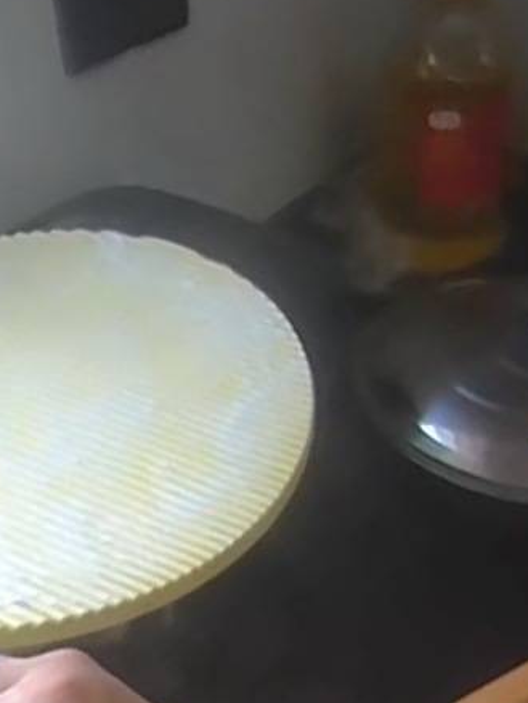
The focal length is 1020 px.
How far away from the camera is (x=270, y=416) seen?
68.1 cm

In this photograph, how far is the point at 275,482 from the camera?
63.7cm

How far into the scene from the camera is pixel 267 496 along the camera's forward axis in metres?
0.626

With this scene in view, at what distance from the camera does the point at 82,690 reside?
309 millimetres

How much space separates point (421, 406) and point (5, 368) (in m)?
0.346

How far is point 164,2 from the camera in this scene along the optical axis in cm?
100.3

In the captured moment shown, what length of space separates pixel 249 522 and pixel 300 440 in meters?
0.078

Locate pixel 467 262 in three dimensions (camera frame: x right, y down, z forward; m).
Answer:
(0.267, -0.113, 1.353)

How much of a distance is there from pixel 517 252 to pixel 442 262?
9.8 cm

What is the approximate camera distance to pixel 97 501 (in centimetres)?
63.0

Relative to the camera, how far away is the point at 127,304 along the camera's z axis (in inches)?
30.66

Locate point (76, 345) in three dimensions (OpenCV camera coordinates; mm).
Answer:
(-134, -2, 750)

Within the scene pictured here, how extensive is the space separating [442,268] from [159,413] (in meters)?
0.756

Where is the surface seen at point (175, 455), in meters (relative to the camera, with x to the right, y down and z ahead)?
(-0.057, 0.068, 0.662)

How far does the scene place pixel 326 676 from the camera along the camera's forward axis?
84.9 cm

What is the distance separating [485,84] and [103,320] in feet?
1.821

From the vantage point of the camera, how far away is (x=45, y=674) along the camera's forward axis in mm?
314
